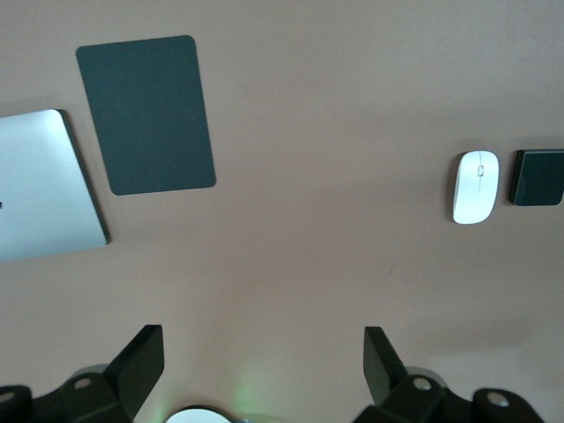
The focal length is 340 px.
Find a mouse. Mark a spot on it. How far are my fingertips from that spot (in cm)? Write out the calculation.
Where the fingertips would meet: at (263, 344), depth ≈ 16.4 cm
Mouse: at (477, 187), depth ≈ 49.6 cm
Forward = object depth − fingertip depth = 49.6 − 16.4 = 33.2 cm
Right of the fingertips ≈ 29.1 cm
Down from the fingertips ≈ -10.3 cm
Distance = √(forward² + right² + down²) = √(33.2² + 29.1² + (-10.3)²) = 45.3 cm
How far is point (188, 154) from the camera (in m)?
0.502
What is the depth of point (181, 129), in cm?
49.0
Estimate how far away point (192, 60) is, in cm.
46.0
